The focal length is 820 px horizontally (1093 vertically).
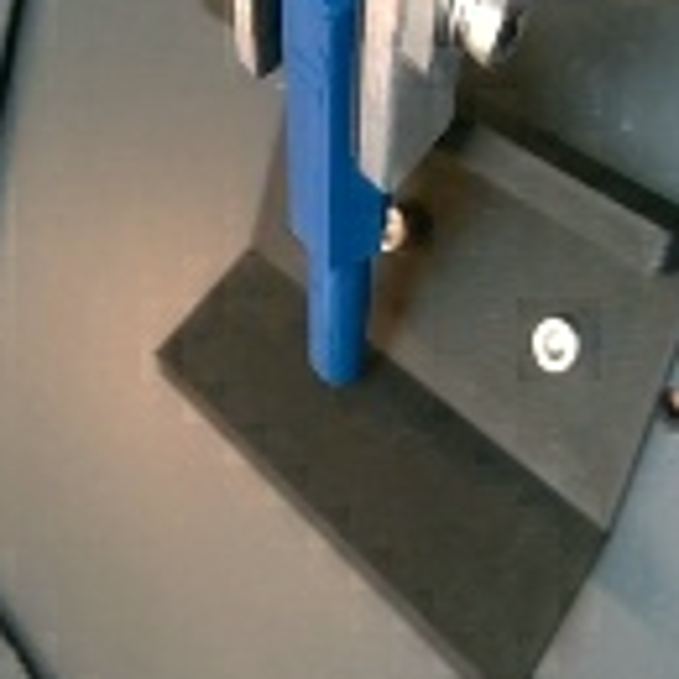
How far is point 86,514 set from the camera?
319mm

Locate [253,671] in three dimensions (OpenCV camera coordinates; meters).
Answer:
(-0.029, 0.081, 0.272)

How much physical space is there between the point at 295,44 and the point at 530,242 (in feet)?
0.28

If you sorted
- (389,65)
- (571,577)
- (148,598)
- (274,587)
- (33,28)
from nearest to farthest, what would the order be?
(389,65), (571,577), (274,587), (148,598), (33,28)

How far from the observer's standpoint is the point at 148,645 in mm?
302

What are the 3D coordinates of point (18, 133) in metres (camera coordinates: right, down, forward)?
(-0.135, -0.065, 0.331)

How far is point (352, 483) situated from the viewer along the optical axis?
8.20 inches

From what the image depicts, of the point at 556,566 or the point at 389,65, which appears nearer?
the point at 389,65

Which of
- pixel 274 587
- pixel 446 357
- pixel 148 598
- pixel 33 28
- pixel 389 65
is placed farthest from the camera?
pixel 33 28

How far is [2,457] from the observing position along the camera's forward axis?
1.149 ft

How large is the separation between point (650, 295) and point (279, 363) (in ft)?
0.32

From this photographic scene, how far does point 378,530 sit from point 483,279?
2.12 inches

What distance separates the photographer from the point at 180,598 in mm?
291

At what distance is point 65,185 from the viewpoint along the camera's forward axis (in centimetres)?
31.5

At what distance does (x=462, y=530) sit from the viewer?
19.9cm

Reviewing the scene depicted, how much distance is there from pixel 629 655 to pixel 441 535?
4.9cm

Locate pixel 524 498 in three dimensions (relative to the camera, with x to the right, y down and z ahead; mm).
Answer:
(44, 28, 202)

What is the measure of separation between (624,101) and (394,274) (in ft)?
0.22

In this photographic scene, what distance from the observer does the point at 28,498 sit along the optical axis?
13.44 inches

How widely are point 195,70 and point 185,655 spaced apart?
0.15 m

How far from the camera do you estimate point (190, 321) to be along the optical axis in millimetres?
240

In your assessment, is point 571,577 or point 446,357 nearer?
point 571,577

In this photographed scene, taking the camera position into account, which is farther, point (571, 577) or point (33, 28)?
point (33, 28)
